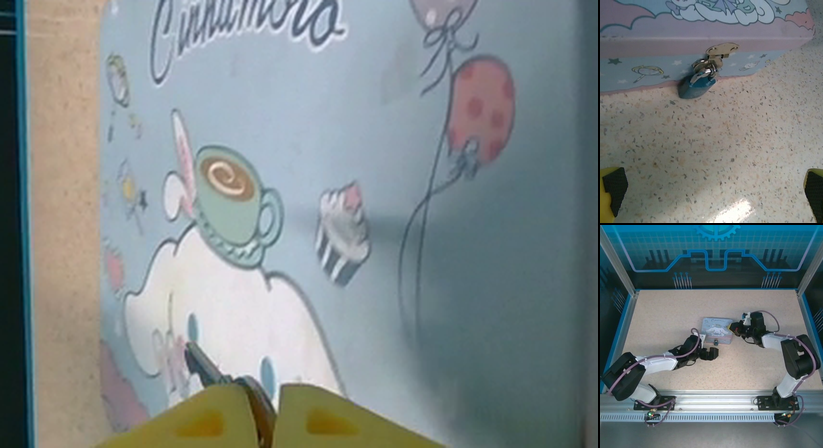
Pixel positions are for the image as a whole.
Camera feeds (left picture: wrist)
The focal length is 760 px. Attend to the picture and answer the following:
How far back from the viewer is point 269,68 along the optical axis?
0.121 m

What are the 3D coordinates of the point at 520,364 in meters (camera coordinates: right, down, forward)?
(0.022, 0.014, 0.079)

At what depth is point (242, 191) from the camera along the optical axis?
0.465 feet

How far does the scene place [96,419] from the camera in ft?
1.651

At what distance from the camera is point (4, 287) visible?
0.734 meters

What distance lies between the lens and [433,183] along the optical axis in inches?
3.44

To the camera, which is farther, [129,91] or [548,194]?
[129,91]

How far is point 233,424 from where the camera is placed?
83 mm

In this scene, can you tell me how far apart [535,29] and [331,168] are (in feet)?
0.137

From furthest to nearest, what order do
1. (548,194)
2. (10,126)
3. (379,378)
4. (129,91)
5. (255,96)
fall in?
(10,126), (129,91), (255,96), (379,378), (548,194)

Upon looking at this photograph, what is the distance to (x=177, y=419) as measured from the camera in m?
0.083

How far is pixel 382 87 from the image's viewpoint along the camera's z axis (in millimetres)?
94

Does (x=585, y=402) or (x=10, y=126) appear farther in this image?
(x=10, y=126)

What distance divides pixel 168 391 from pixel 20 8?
645mm

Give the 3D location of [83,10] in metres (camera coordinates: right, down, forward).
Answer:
(-0.146, -0.144, 0.491)

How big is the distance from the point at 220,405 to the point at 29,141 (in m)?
0.615

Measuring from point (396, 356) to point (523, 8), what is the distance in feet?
0.153
